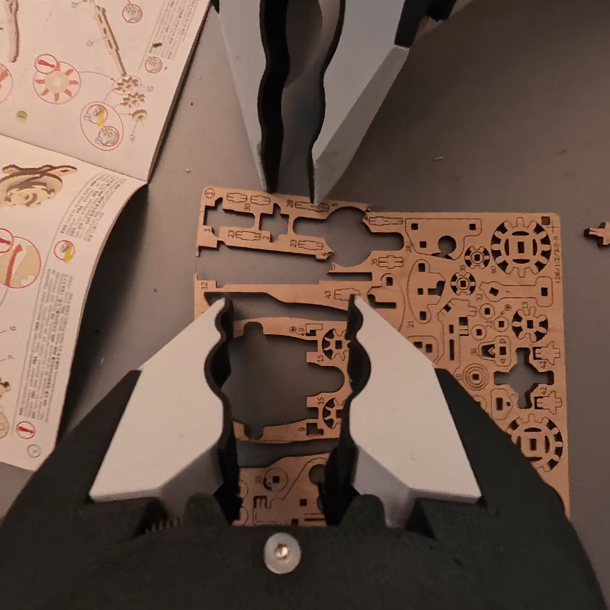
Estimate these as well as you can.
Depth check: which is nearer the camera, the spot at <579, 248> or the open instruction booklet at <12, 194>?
open instruction booklet at <12, 194>
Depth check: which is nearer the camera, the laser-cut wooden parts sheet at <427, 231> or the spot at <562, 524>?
spot at <562, 524>
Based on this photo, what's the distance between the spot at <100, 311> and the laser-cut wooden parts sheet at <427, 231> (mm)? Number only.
165
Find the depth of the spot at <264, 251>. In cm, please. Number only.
16.2
